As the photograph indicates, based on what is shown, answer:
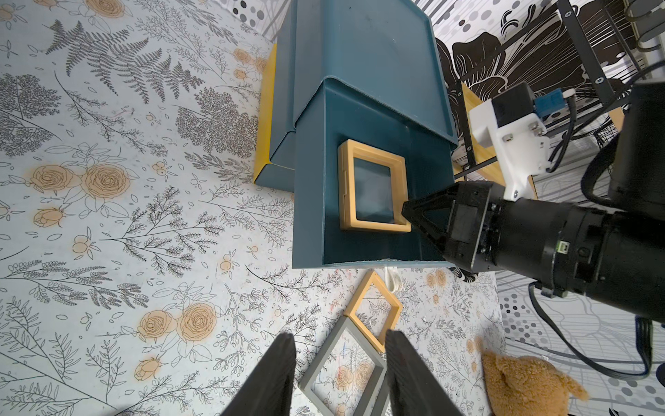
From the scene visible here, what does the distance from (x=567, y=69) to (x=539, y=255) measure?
0.591 metres

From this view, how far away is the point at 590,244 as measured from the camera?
0.150m

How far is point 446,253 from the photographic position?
0.206m

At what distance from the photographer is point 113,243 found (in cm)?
25.5

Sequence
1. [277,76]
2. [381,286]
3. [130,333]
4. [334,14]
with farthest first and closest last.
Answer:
[381,286]
[277,76]
[130,333]
[334,14]

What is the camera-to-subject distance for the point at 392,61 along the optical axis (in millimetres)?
260

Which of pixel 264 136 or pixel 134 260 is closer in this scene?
pixel 134 260

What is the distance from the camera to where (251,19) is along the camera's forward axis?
0.450 metres

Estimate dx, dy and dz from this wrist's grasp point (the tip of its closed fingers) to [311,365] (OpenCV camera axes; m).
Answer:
(-0.035, 0.158, 0.237)

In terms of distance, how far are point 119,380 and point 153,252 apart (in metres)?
0.119

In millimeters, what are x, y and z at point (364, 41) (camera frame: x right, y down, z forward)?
(29, -162, 239)

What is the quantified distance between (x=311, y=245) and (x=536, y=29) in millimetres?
599

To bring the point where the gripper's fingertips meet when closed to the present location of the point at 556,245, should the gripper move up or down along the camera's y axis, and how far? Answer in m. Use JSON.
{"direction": "up", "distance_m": 0.027}

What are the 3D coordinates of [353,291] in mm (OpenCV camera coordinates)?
(30, 135, 414)

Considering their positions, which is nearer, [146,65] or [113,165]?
[113,165]

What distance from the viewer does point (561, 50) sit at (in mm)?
477

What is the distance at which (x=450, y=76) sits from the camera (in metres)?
0.539

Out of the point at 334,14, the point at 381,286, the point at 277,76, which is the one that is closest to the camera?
the point at 334,14

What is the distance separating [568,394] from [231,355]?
0.665 meters

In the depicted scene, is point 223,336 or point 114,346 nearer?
point 114,346

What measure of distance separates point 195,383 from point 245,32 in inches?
20.55

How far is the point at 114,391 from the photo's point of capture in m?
0.227

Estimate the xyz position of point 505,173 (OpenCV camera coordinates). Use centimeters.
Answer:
(14.5, -2.9, 20.0)

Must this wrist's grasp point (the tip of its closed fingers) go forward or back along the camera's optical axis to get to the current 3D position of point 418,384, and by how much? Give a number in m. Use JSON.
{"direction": "back", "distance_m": 0.031}

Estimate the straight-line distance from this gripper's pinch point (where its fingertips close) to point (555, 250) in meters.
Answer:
0.165

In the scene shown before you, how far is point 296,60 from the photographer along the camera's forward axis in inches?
9.96

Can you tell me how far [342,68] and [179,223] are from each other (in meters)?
0.259
